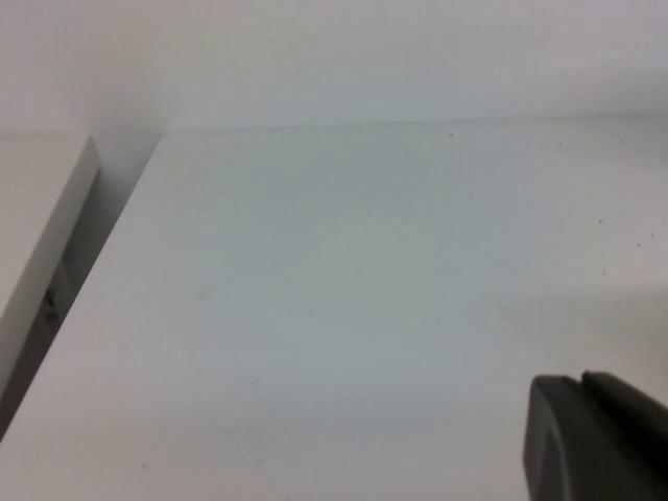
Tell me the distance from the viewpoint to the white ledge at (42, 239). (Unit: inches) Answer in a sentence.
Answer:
The z-distance from the camera to the white ledge at (42, 239) is 19.0 in.
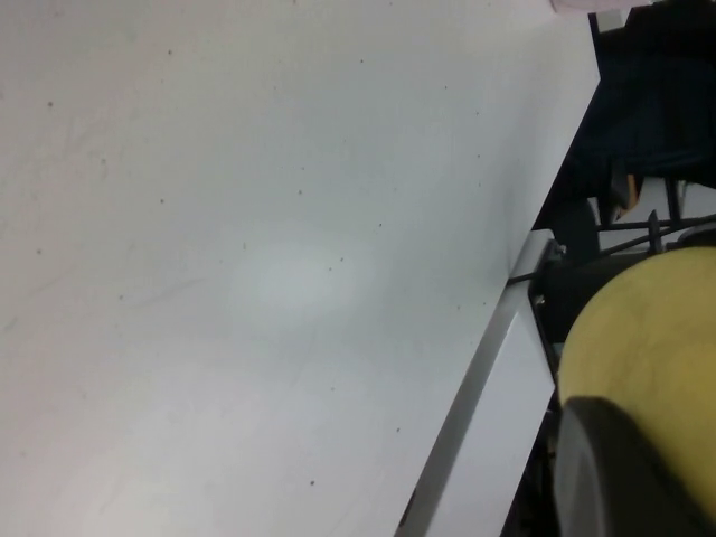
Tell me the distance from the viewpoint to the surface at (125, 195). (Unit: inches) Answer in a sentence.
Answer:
The z-distance from the camera to the surface at (125, 195) is 8.9 in.
